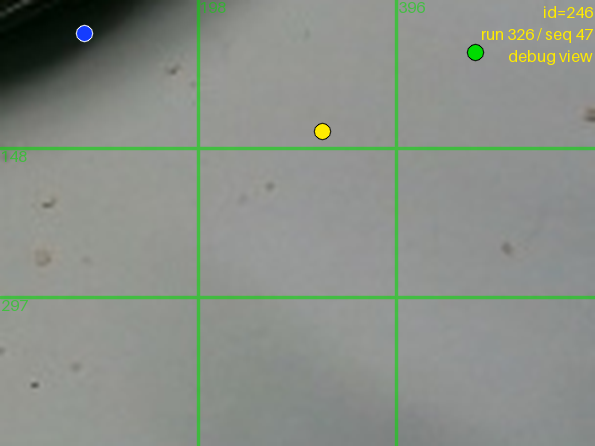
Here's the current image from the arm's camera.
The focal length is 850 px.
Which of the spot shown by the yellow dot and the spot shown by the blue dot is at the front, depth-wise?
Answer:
The spot shown by the yellow dot
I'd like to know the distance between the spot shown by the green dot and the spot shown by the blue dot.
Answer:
9.0 cm
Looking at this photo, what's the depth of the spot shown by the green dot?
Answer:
16.5 cm
